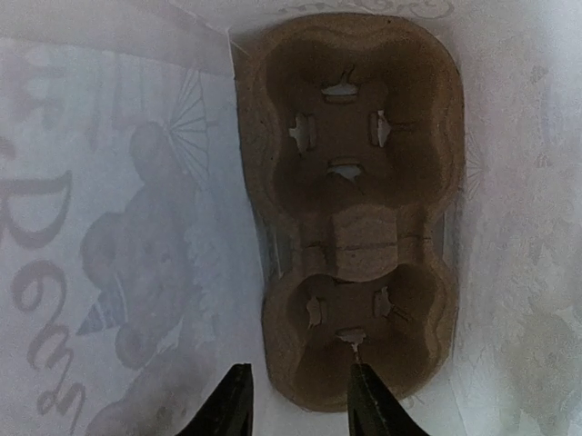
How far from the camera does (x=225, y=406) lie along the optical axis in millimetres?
67

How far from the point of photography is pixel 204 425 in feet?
0.19

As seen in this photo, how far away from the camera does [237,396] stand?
76 mm

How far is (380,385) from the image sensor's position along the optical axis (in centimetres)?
7.5

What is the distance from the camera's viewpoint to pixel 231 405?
6.9 centimetres
